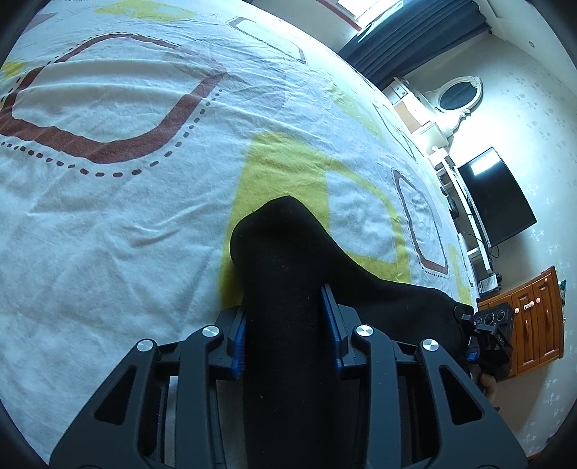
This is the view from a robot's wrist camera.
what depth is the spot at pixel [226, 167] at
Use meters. Around 0.16 m
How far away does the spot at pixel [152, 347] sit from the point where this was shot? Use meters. Around 0.06 m
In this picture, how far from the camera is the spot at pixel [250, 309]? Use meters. Around 0.10 m
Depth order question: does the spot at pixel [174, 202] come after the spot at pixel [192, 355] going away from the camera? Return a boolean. True
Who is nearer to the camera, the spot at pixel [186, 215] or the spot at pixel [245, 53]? The spot at pixel [186, 215]
